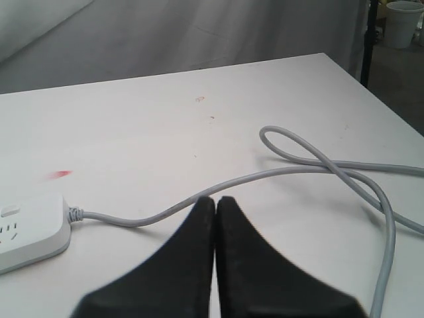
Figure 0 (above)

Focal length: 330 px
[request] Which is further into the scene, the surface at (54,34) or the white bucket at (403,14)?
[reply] That's the white bucket at (403,14).
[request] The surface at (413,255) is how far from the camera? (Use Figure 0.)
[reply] Estimated at 29.6 cm.
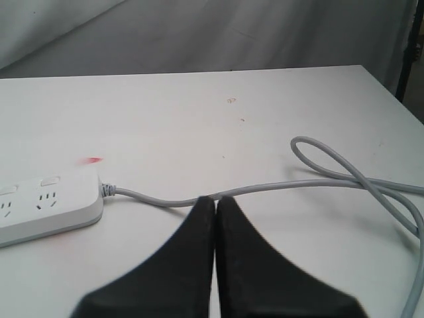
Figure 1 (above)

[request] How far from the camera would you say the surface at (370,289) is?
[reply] It's 28.4 cm away.
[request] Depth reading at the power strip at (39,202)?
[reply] I'd estimate 33.4 cm.
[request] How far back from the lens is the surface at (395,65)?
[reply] I'd say 102.9 cm.
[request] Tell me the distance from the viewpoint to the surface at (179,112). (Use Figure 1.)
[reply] 53.9 cm or so.
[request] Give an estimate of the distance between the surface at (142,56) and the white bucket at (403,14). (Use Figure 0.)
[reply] Just about 207.6 cm.
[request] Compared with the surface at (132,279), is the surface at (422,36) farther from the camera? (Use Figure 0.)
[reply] yes
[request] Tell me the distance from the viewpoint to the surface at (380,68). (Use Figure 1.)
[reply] It's about 103.3 cm away.
